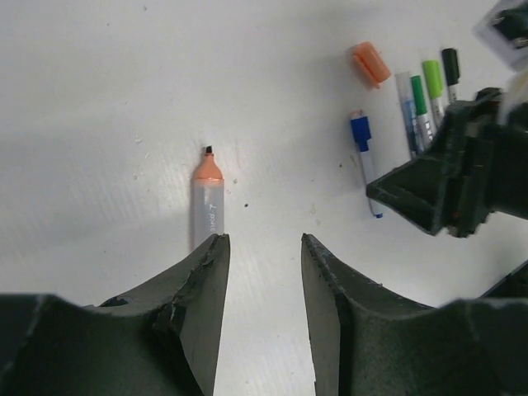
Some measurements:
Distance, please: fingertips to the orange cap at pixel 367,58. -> 239 millimetres
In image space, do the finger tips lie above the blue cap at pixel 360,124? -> no
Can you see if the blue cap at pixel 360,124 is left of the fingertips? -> no
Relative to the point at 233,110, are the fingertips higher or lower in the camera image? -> lower
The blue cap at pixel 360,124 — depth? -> 311 millimetres
